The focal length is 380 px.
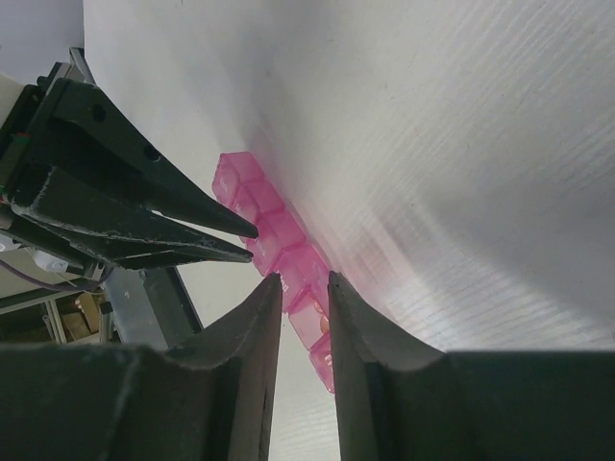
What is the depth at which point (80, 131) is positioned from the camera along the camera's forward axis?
0.559ft

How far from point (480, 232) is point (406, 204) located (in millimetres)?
38

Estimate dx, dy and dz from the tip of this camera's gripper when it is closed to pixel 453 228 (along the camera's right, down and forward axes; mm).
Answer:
(65, -21, 15)

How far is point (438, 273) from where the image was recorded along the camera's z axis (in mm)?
175

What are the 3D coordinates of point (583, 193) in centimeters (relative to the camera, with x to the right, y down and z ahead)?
(9.3, -1.4, 12.5)

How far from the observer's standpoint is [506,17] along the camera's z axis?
0.430ft

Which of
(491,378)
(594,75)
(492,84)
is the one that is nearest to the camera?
(491,378)

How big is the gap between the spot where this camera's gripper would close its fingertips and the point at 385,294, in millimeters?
71

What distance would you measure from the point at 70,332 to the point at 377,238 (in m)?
2.93

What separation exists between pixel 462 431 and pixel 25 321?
3.27 meters

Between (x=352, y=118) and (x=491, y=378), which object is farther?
(x=352, y=118)

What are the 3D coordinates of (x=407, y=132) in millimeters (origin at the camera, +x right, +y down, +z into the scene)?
(45, -47, 171)

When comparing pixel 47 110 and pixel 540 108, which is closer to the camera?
pixel 540 108

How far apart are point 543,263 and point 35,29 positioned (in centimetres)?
77.0

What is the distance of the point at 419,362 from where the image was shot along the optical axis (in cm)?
6.6

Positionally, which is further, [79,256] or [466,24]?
[79,256]

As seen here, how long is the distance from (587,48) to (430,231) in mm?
87

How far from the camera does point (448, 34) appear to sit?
148 millimetres

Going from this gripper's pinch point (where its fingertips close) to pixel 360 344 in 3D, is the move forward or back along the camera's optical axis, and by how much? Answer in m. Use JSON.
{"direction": "back", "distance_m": 0.071}

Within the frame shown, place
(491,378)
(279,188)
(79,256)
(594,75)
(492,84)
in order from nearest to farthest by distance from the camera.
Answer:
1. (491,378)
2. (594,75)
3. (492,84)
4. (79,256)
5. (279,188)

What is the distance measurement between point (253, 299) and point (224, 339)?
30mm

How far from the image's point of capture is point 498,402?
31 millimetres

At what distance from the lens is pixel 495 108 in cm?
14.0

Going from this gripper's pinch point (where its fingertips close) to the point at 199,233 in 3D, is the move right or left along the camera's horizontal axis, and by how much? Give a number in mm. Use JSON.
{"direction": "left", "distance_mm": 60}

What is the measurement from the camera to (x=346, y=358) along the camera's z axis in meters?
0.09

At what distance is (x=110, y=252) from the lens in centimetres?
21.0

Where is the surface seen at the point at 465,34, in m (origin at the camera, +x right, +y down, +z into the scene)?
(0.060, -0.078, 0.143)
